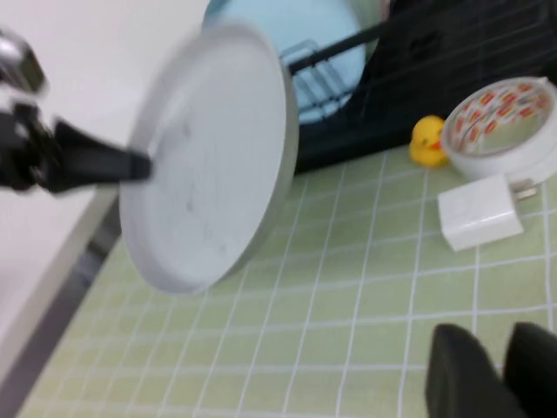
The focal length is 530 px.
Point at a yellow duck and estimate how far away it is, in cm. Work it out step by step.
Location: (426, 138)
Endpoints: (425, 117), (429, 166)
Apparent span = √((429 - 425)² + (166 - 117)²) = 49 px
Physical span ≈ 4.4 cm
Depth = focal length × physical span / apparent span = 530 × 4.4 / 49 = 47.6 cm
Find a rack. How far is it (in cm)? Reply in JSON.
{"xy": [452, 77], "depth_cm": 48.6}
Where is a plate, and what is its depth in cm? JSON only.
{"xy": [208, 165], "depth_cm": 37.8}
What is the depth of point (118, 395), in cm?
54.0
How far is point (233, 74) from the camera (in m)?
0.374
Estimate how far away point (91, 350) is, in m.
0.614
